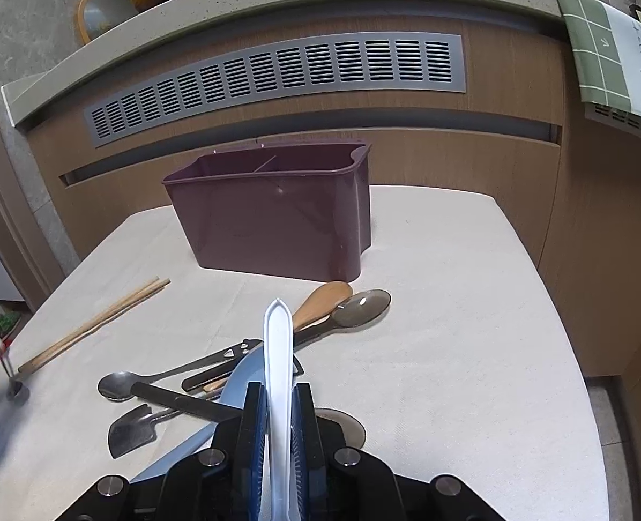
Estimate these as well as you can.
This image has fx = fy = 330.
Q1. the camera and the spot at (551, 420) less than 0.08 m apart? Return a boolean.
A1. False

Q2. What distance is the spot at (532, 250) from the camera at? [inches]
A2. 17.8

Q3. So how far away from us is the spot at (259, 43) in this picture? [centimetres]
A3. 36.4

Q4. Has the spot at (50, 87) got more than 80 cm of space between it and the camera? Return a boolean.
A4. False

